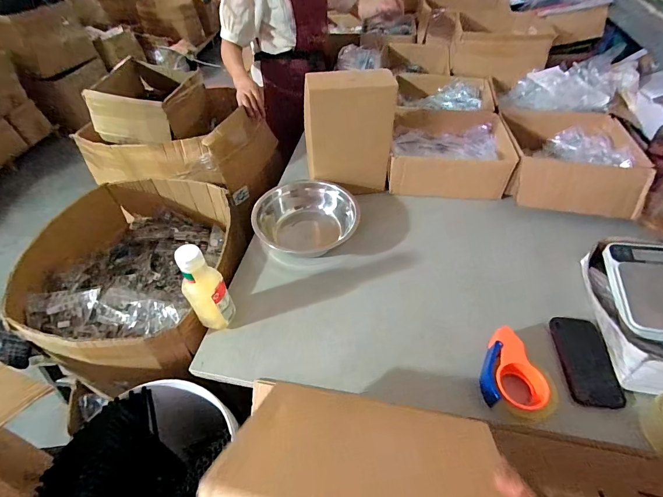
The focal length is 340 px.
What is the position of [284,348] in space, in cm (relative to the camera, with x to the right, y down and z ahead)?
(-9.3, 19.6, 65.8)

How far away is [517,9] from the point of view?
4.583ft

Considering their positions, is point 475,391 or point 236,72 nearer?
point 475,391

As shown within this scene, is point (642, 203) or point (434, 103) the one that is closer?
point (642, 203)

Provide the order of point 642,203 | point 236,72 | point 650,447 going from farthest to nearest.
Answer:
1. point 236,72
2. point 642,203
3. point 650,447

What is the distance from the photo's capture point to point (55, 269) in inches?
29.79

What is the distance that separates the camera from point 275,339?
0.669m

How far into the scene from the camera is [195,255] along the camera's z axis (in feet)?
1.788

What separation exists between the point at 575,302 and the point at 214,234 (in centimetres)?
91.8

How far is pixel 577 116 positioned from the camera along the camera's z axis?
1.035 meters

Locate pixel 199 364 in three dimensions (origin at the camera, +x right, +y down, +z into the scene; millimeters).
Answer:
(-247, 218, 631)

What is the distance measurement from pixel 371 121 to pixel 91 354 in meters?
0.758

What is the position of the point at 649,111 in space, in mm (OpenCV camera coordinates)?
(959, -414, 1016)

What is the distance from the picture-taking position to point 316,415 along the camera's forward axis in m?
0.446

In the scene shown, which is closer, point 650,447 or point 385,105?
point 650,447

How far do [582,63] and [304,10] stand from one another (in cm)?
101.1

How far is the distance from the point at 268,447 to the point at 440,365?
385 mm

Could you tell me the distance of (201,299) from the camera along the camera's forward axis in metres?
0.599

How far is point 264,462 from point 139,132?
3.294ft

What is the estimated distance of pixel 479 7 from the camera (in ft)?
4.964

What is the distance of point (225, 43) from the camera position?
3.860 feet

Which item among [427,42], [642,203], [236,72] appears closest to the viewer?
[642,203]

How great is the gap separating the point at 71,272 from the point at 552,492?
1.039 m
